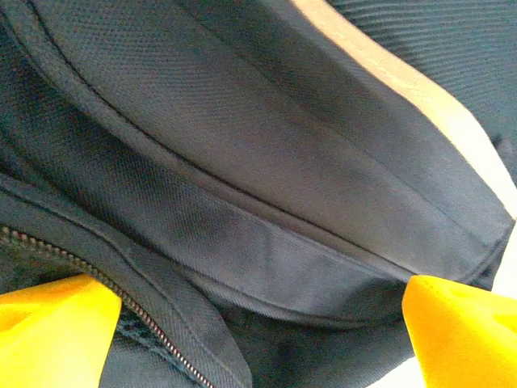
How far in front of the end effector tip, along its axis, is the student bag at (266, 186)? (Unit: cm) Return JSON.
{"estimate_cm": 1.6}
Gripper-to-student bag at (266, 186) alignment offset, please. (Unit: cm) Return JSON. Use signs: + is right and up.
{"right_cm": 0.2, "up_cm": 2.8}
